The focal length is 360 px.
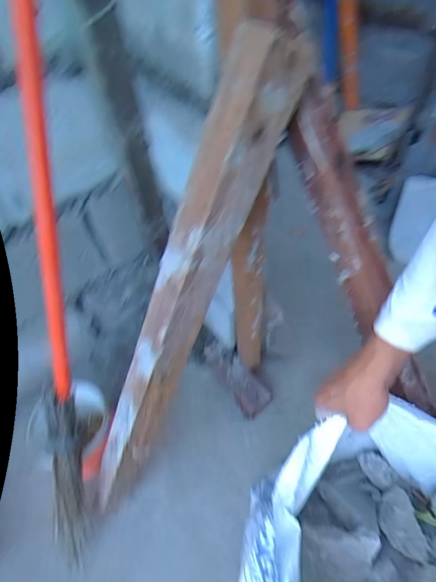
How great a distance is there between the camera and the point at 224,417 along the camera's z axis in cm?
89.4

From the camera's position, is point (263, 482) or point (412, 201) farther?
point (412, 201)

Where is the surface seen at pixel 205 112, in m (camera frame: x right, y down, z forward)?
(-0.015, -0.220, 0.437)

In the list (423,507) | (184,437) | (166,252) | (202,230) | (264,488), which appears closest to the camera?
(202,230)

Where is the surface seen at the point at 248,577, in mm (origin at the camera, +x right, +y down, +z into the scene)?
(38, 353, 439)

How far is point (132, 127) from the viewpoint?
60.2 cm

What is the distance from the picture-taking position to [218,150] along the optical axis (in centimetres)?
34.5

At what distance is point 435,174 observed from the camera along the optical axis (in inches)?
41.24

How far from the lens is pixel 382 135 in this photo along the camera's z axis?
4.580 feet

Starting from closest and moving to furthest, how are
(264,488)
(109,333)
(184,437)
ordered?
(264,488), (184,437), (109,333)

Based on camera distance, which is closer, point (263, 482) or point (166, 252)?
point (166, 252)

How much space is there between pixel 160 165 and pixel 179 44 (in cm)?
25.1

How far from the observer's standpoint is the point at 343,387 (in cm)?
36.5

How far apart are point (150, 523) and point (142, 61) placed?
0.876 meters

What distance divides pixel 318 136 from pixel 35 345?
2.822 feet

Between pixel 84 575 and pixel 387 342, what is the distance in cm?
78.3

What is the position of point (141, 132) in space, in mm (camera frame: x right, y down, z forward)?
(-132, -275, 618)

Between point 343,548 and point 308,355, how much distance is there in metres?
0.525

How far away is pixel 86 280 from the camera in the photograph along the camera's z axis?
85.4 cm

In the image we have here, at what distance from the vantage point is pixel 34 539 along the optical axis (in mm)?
760

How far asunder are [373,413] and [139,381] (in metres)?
0.319

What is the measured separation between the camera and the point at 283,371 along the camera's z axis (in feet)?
3.006
